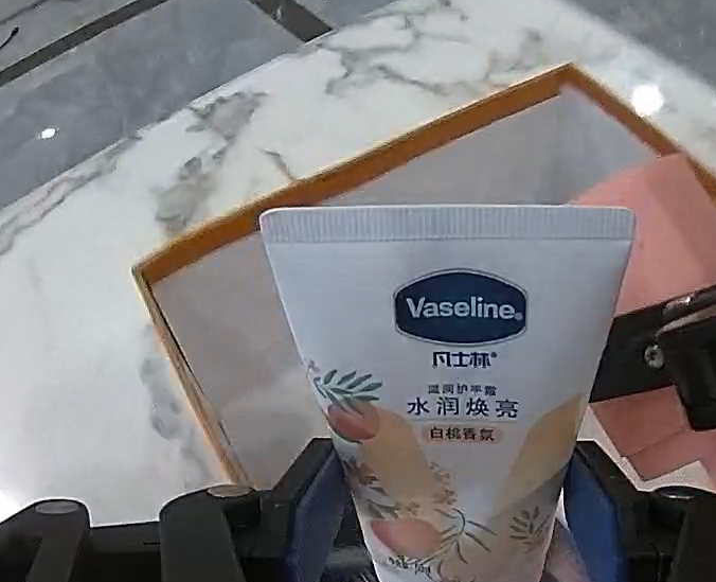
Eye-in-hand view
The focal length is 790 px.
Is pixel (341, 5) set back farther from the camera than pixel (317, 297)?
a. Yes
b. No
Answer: a. Yes
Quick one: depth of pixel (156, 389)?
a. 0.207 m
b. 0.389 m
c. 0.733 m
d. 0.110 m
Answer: b. 0.389 m
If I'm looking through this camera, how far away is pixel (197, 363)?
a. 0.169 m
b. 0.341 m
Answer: b. 0.341 m
